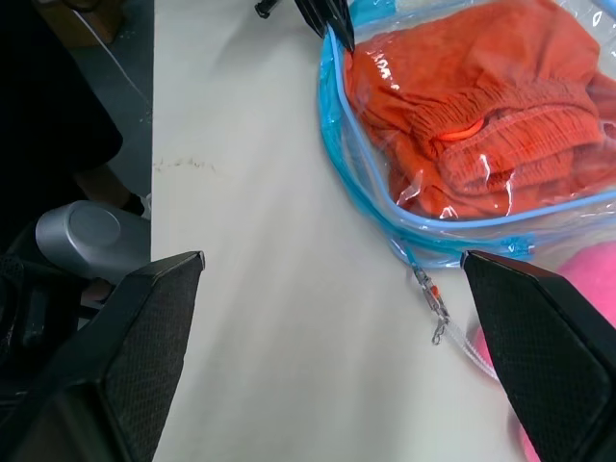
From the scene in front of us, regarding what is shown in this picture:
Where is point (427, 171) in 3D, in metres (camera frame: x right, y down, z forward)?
(0.076, -0.036, 0.230)

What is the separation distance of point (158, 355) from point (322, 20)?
30.1cm

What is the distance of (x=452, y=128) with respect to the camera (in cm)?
23.3

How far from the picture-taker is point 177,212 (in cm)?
27.7

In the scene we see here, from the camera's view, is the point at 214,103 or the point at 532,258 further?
the point at 214,103

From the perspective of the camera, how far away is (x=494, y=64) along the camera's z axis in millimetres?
259

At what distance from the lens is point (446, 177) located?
224mm

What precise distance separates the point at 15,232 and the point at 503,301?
0.52 meters

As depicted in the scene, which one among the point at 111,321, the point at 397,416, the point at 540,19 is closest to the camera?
the point at 111,321

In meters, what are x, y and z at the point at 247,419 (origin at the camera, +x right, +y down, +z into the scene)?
(-0.029, 0.099, 0.197)

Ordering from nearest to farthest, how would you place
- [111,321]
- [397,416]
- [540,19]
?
[111,321], [397,416], [540,19]

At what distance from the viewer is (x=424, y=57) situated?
0.916ft

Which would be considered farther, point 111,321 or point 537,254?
point 537,254

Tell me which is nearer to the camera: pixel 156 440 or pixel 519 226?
pixel 156 440

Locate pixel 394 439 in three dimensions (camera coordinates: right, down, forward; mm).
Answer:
(44, 101, 182)

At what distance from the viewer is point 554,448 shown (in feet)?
0.21

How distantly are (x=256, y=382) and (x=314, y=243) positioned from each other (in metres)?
0.09

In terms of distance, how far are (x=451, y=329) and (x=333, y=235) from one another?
0.291ft

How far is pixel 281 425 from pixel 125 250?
32.0 centimetres

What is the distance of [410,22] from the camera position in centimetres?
31.5

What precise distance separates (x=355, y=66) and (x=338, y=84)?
0.02m

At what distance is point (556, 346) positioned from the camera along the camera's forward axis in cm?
6.5

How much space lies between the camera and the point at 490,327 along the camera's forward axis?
0.09 meters
